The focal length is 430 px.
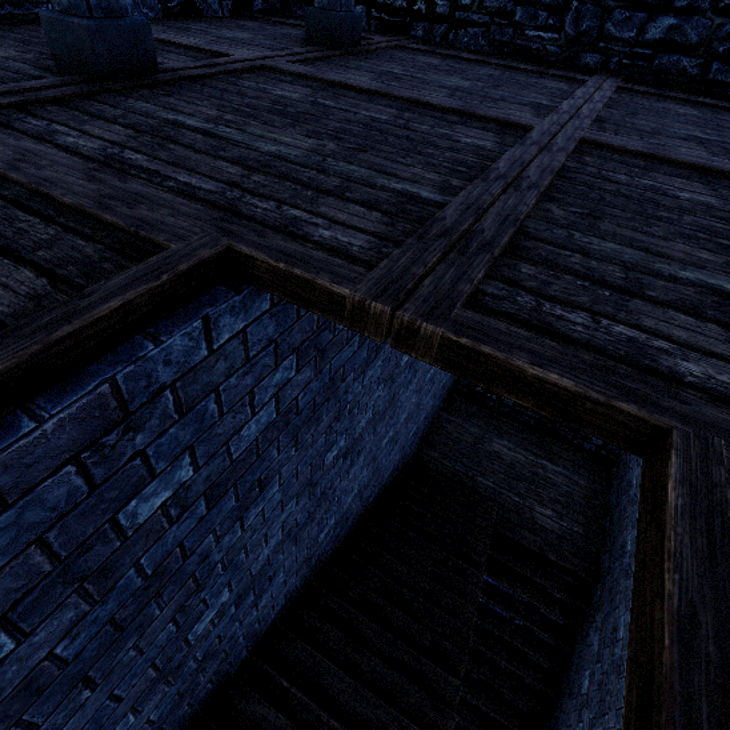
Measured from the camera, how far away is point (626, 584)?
22.8 ft

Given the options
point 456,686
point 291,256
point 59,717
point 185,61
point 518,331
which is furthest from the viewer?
point 456,686

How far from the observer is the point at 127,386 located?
1.30 metres

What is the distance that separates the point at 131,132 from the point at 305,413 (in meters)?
1.95

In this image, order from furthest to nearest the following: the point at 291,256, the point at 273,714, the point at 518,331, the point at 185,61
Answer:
the point at 185,61 → the point at 273,714 → the point at 291,256 → the point at 518,331

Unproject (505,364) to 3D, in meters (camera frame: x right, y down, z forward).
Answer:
(0.41, 0.00, 1.27)

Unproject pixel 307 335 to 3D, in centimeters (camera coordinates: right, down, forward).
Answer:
(-32, -16, 228)

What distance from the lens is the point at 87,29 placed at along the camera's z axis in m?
2.80

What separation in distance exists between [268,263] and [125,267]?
19.0 inches

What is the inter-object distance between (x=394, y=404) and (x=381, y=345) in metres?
1.75

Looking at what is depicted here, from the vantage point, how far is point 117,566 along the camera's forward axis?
1.65 meters

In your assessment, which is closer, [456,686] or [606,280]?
[606,280]

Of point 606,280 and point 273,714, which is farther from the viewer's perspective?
point 273,714

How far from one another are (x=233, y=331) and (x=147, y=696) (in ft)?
7.31

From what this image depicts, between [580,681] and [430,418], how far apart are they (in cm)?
508

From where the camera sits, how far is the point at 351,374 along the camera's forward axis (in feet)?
10.6

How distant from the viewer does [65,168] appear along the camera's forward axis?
188 centimetres

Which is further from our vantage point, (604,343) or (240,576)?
(240,576)

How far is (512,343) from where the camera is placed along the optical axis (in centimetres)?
131

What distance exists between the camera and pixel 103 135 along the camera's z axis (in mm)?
2332

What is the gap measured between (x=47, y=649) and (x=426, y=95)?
14.5 ft

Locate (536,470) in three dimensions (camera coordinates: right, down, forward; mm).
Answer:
(3760, 2334, 9592)

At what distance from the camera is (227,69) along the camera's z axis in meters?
3.74
